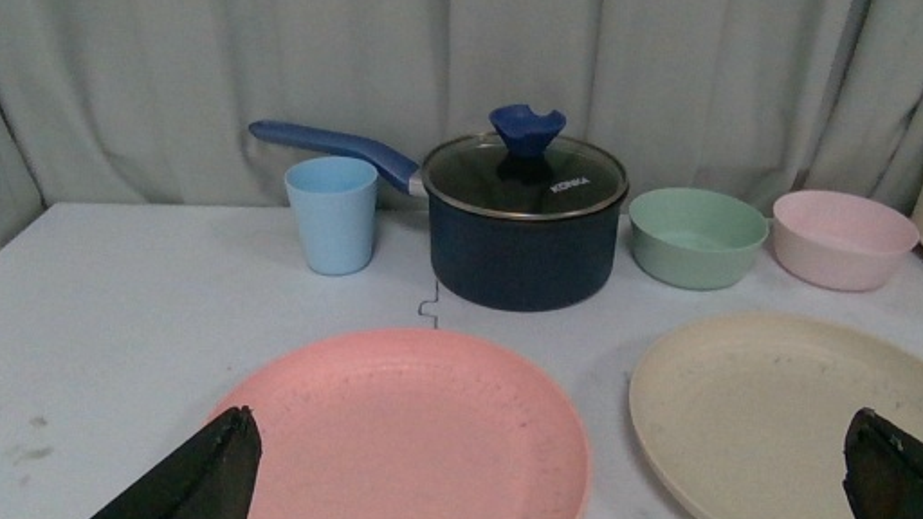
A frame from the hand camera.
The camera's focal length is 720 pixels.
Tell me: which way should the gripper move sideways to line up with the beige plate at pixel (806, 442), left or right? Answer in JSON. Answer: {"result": "right"}
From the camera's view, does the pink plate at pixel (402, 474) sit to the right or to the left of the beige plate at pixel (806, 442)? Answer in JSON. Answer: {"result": "left"}
